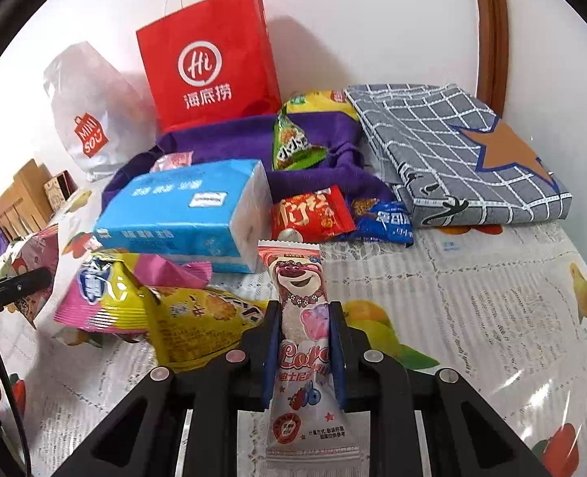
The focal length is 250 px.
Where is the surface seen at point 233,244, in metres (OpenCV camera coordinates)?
(-0.040, 0.004, 0.161)

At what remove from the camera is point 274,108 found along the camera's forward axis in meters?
0.39

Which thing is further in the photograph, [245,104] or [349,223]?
[245,104]

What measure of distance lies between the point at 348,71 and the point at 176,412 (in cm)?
56.2

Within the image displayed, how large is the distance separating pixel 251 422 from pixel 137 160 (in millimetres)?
396

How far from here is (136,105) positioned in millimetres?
379

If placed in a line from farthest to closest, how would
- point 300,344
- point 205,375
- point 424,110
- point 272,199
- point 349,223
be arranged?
point 424,110, point 272,199, point 349,223, point 300,344, point 205,375

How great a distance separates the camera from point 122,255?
135mm

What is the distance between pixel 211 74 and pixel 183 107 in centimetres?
8.5

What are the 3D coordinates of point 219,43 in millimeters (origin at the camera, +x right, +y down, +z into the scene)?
(-123, -313, 298)

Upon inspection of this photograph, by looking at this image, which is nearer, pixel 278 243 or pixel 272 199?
pixel 278 243

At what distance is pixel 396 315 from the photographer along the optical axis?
14.8cm

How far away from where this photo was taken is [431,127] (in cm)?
30.4

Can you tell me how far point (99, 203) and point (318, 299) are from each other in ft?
1.41

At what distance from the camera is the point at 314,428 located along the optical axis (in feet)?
0.24

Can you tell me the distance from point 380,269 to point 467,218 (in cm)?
9.7

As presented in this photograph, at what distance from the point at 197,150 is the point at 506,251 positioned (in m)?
0.47

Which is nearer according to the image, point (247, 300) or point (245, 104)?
point (247, 300)

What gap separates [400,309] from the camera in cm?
15.1

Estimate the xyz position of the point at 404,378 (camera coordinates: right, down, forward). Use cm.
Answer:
(3.4, 4.3, 6.3)

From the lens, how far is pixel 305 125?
0.37m

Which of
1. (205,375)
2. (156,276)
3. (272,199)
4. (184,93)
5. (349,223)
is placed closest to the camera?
(205,375)

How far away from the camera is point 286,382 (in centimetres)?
8.7
